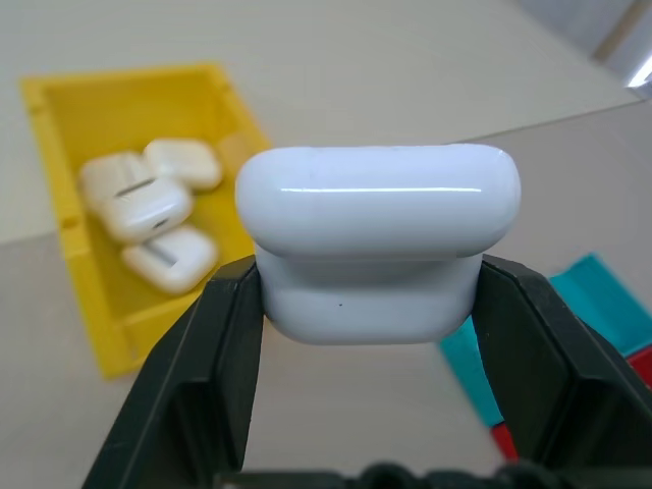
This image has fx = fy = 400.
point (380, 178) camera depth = 7.2 cm
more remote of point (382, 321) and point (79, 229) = point (79, 229)
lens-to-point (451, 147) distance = 7.7 cm
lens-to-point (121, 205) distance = 22.7 cm
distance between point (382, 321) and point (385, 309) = 0.3 cm
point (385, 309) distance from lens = 8.9 cm
